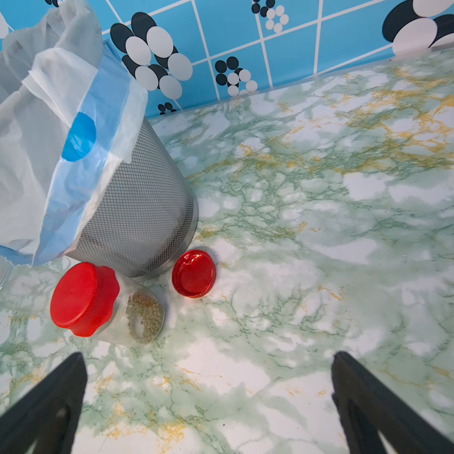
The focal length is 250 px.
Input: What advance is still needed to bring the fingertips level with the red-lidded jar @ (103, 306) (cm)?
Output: 13.4cm
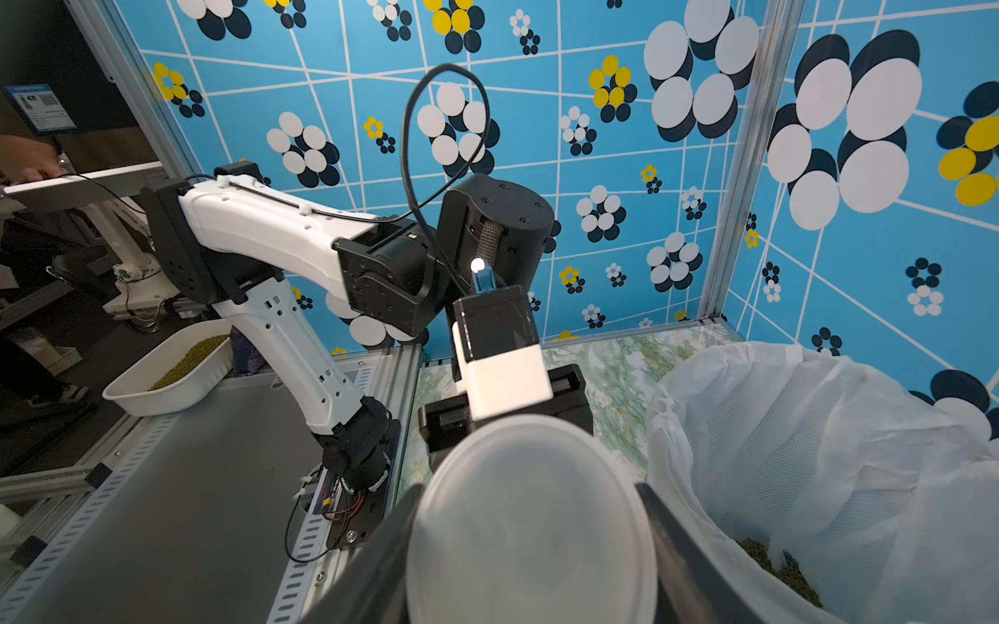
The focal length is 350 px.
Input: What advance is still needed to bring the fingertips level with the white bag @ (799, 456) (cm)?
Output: 20.5cm
